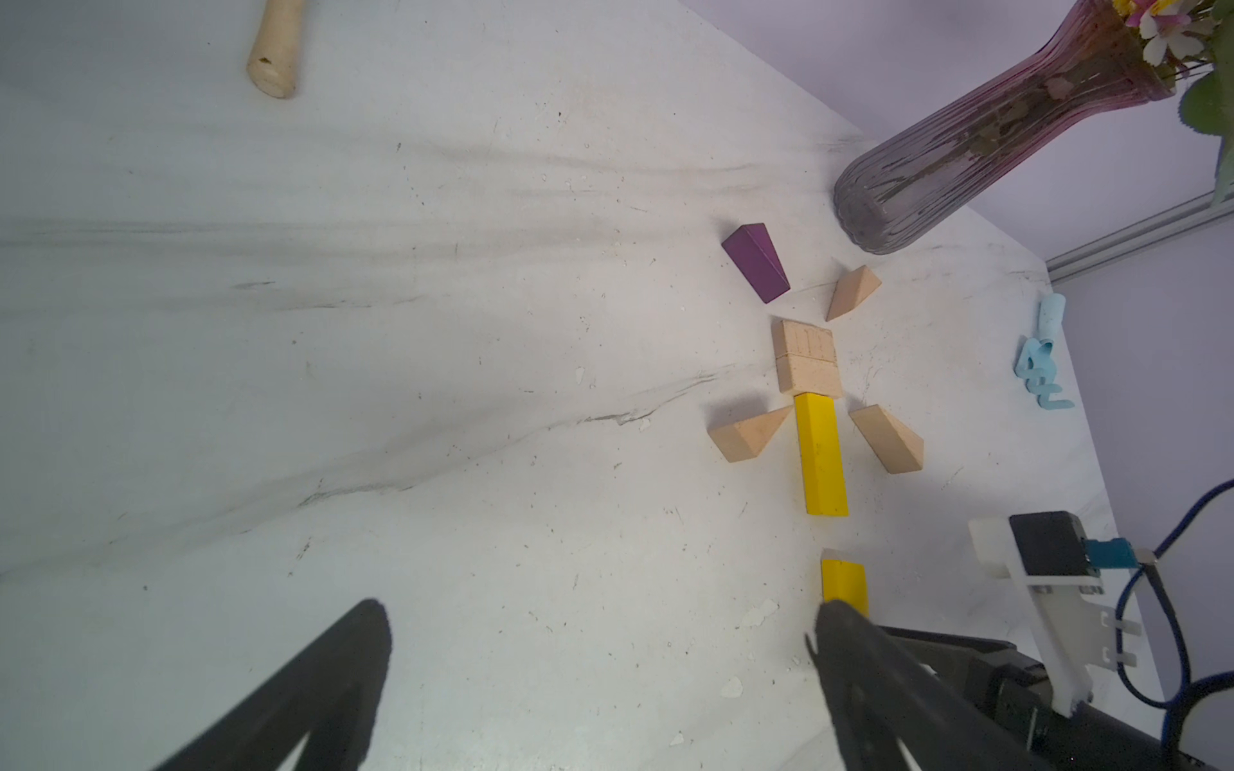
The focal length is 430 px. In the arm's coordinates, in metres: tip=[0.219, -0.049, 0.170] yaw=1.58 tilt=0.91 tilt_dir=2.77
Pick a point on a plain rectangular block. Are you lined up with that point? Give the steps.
Plain rectangular block: pixel (807, 376)
Spot straight below the gripper: (483, 584)
Error right in the picture: about 0.242 m
Error up in the picture: about 0.139 m
Picture right, in the arm's axes = (cos(yaw), sin(yaw)) = (cos(1.58), sin(1.58)) = (-0.009, 1.000)
Picture up, in the arm's axes = (-sin(yaw), cos(yaw)) = (-1.000, -0.009)
Move = error right * picture right + error up * picture up = 0.242 * (-0.009, 1.000) + 0.139 * (-1.000, -0.009) = (-0.141, 0.241) m
Goal = tip + move = (0.219, -0.049) + (-0.141, 0.241) = (0.078, 0.192) m
Distance to move = sqrt((-0.141)^2 + 0.241^2) = 0.279 m
Lined up (within 0.02 m)? 0.279 >= 0.02, so no
